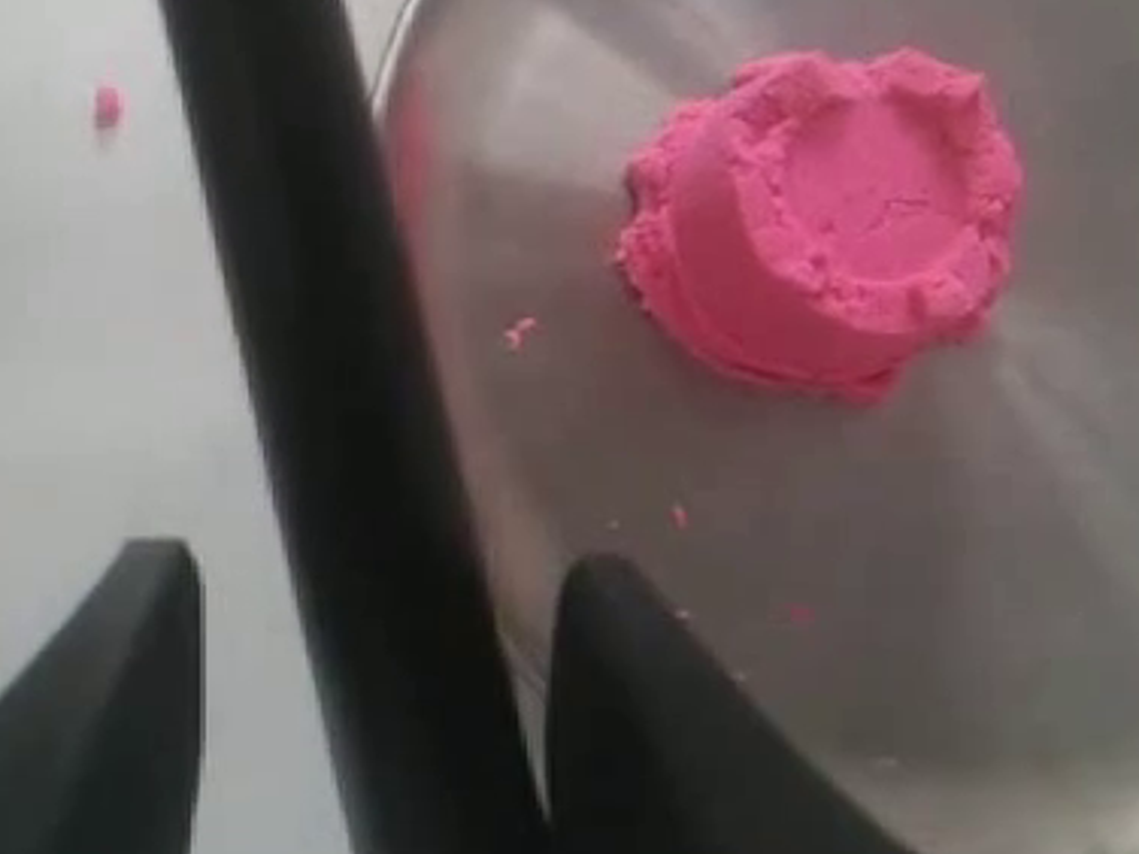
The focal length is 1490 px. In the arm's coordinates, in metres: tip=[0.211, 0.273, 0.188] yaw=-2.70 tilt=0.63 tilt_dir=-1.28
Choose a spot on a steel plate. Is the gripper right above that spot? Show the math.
Steel plate: pixel (1046, 595)
Spot straight below the gripper: (271, 738)
Error right in the image ≈ 0.166 m
Error up in the image ≈ 0.033 m
Image right, in the arm's axes = (cos(yaw), sin(yaw)) = (cos(-2.70), sin(-2.70)) = (-0.904, -0.427)
Image up, in the arm's axes = (-sin(yaw), cos(yaw)) = (0.427, -0.904)
Move = error right × image right + error up × image up = 0.166 × (-0.904, -0.427) + 0.033 × (0.427, -0.904) = (-0.136, -0.101) m
Target = tip + move = (0.211, 0.273) + (-0.136, -0.101) = (0.075, 0.172) m
Length of the move = √((-0.136)² + (-0.101)²) = 0.169 m
Lined up (within 0.02 m)? 0.169 ≥ 0.02, so no
